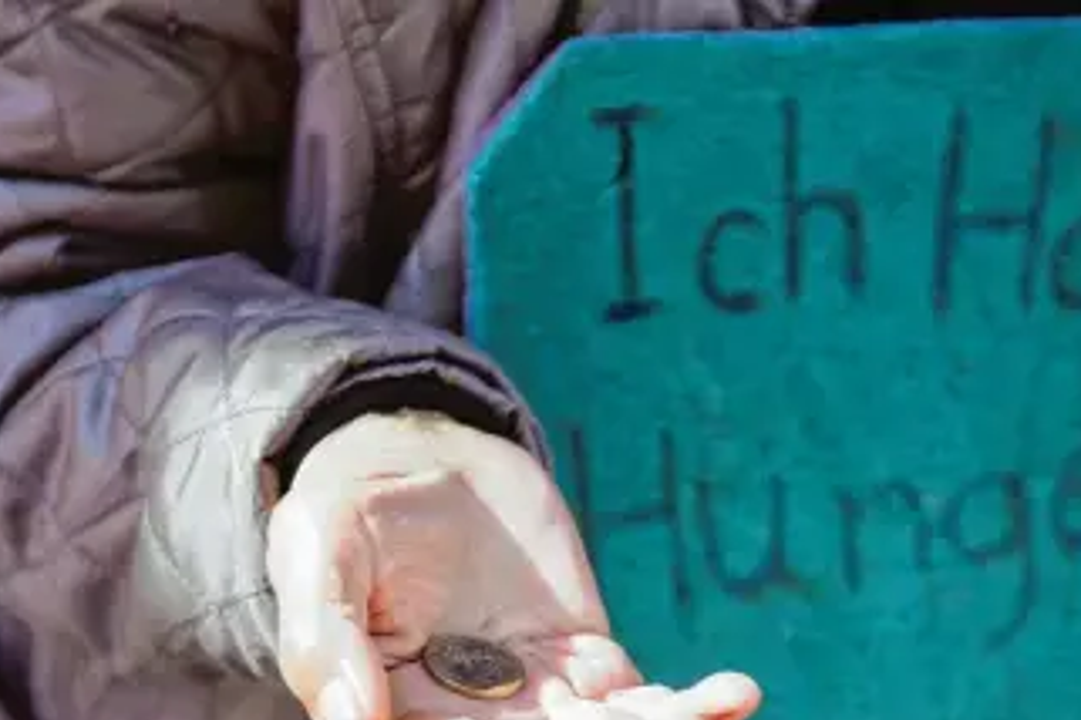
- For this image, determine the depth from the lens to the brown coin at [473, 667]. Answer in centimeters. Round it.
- 91 centimeters, roughly.
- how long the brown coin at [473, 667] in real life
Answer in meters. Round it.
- It's 0.03 meters long.
